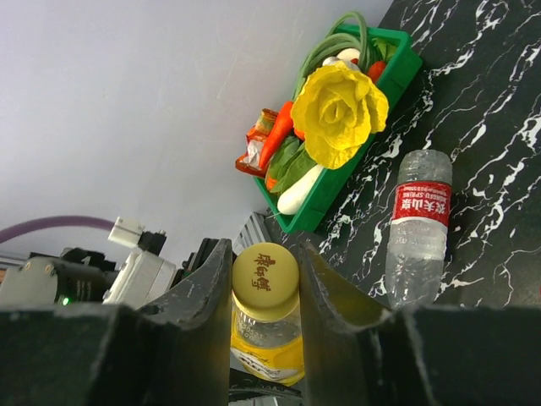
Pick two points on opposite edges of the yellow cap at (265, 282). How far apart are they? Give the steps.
Real size: about 3.0 cm
Endpoints: (265, 243), (265, 320)
Size in pixels = 320 - 243 = 77 px
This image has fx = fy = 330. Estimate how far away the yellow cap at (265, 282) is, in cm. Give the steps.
Distance from the camera = focal length * real size / size in pixels = 330 * 3.0 / 77 = 12.9 cm
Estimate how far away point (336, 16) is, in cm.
66.2
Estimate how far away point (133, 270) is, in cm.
20.1
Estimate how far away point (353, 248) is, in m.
0.54
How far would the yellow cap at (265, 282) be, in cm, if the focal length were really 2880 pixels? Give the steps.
Distance from the camera = focal length * real size / size in pixels = 2880 * 3.0 / 77 = 112.2 cm
